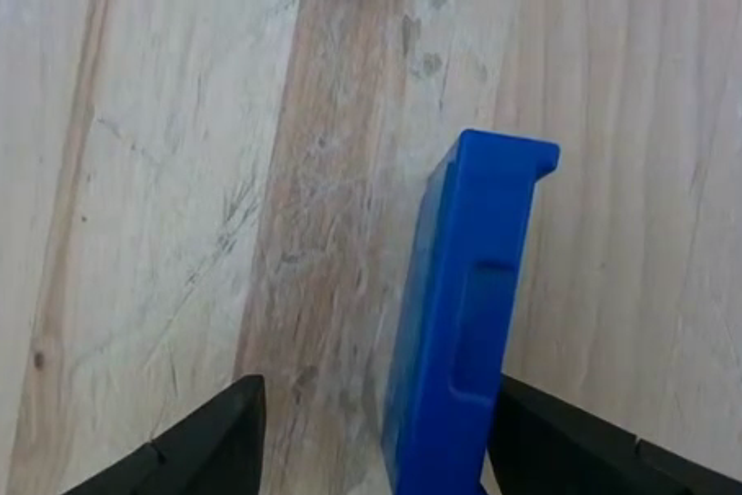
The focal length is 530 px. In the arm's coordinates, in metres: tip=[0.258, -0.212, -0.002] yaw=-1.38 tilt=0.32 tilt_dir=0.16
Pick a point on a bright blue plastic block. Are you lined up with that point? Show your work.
Bright blue plastic block: pixel (464, 327)
Going straight down, the gripper lands at: (364, 380)
Gap right in the picture ≈ 0.014 m
Gap up in the picture ≈ 0.015 m
Picture right, in the arm's axes = (cos(yaw), sin(yaw)) = (cos(-1.38), sin(-1.38)) = (0.190, -0.982)
Picture up, in the arm's axes = (-sin(yaw), cos(yaw)) = (0.982, 0.190)
Move = gap right · picture right + gap up · picture up = 0.014 · (0.190, -0.982) + 0.015 · (0.982, 0.190) = (0.017, -0.011) m
Target = tip + move = (0.258, -0.212) + (0.017, -0.011) = (0.275, -0.223) m
Length of the move = √(0.017² + (-0.011)²) = 0.02025 m
Lined up (within 0.02 m)? 0.02025 ≥ 0.02, so no
